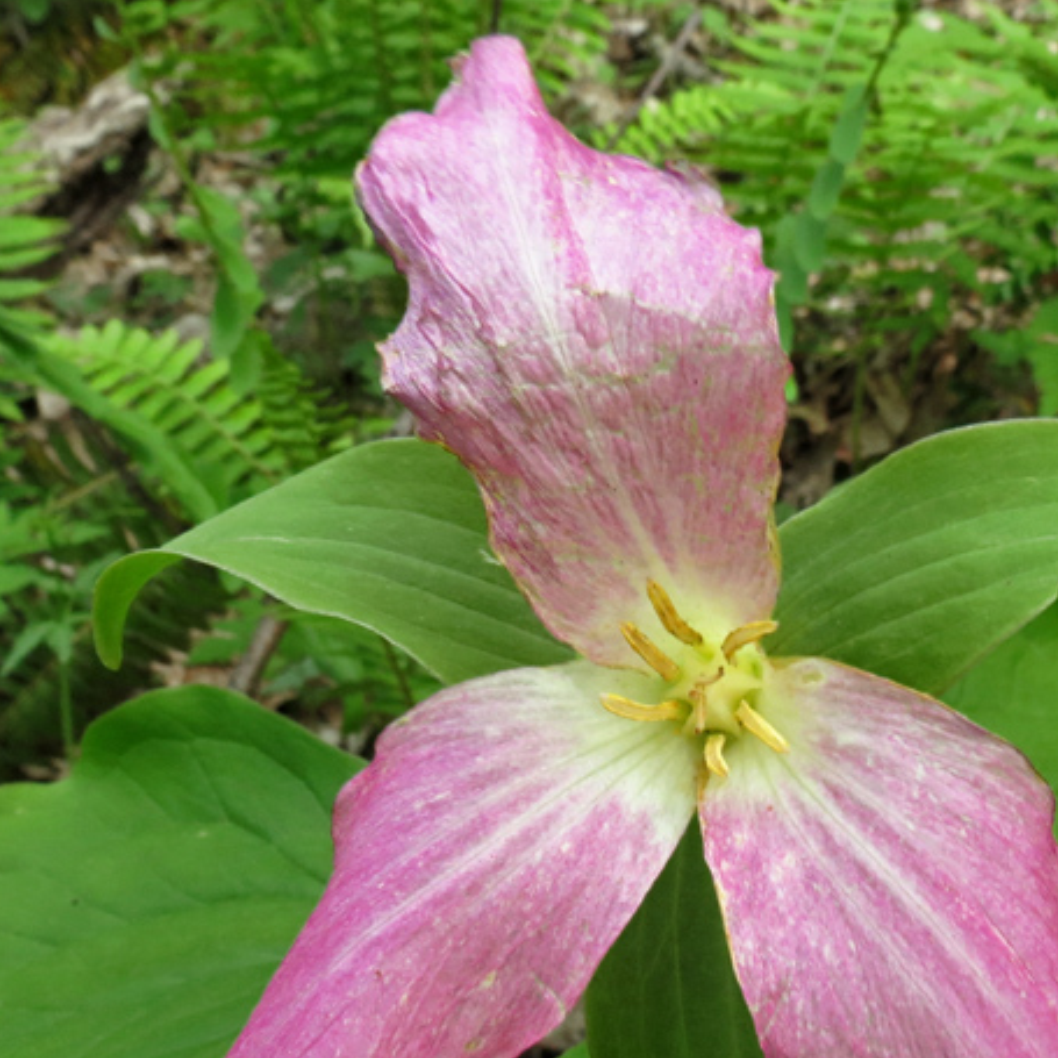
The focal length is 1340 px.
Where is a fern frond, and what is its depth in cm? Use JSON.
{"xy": [175, 410], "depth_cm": 21.4}
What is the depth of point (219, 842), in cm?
14.4
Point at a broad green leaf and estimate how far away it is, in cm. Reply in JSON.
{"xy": [1026, 535], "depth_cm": 9.8}
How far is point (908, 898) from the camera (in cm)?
8.9
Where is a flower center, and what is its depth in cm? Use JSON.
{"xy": [703, 682], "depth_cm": 10.2}
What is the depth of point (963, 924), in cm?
8.6
